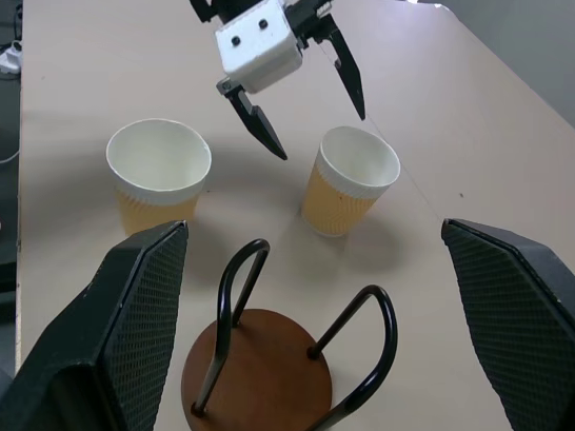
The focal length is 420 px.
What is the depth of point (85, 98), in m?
0.436
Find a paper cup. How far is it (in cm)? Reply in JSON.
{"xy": [158, 158], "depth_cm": 32.9}
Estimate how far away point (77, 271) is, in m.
0.315
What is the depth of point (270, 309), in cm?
33.2
